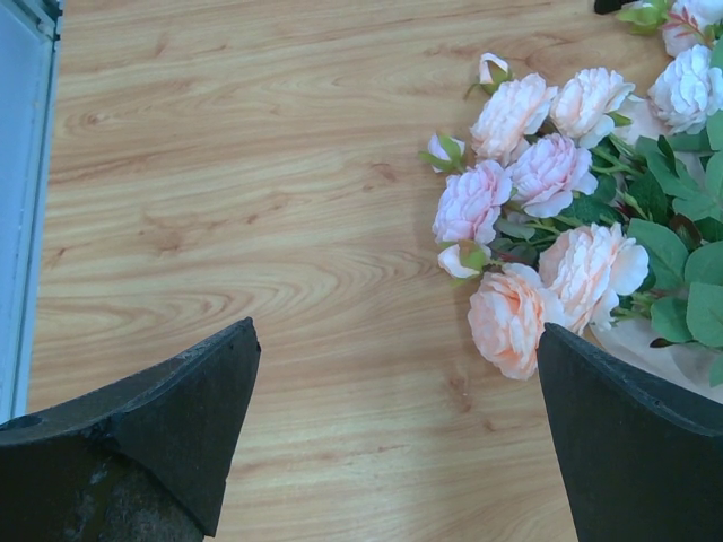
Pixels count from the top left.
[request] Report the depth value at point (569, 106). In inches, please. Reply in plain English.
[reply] That's 13.3 inches.
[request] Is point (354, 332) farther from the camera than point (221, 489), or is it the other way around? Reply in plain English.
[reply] Point (354, 332) is the more distant one.
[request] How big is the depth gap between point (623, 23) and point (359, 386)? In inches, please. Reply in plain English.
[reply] I'd say 2.1 inches.
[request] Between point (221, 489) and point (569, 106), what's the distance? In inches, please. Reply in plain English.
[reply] roughly 13.0 inches
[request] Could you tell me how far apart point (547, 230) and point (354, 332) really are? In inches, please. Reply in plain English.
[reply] That's roughly 6.2 inches.
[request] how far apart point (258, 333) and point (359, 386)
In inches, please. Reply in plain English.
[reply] 3.4 inches
